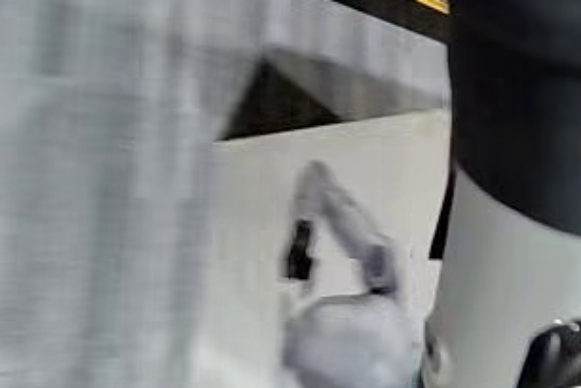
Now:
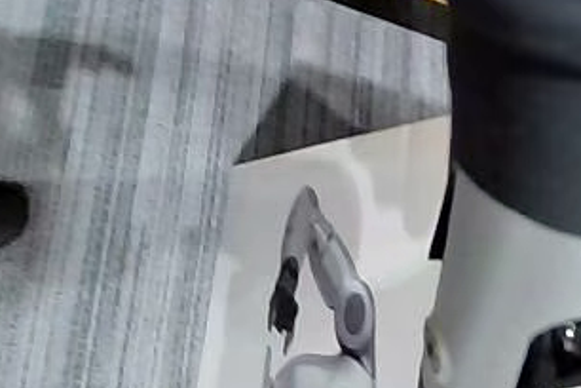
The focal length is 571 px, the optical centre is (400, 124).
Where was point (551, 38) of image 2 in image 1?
on the gripper
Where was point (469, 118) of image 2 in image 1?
on the gripper
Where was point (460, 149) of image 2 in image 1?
on the gripper
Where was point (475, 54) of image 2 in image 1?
on the gripper
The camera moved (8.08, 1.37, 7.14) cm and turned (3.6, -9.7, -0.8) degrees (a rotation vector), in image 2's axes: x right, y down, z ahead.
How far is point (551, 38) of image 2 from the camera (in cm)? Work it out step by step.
Match in image 1: it moves with the camera, so can't triangulate
Depth ≈ 5.7 cm
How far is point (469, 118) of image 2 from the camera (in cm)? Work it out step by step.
Match in image 1: it moves with the camera, so can't triangulate
Depth ≈ 7.0 cm
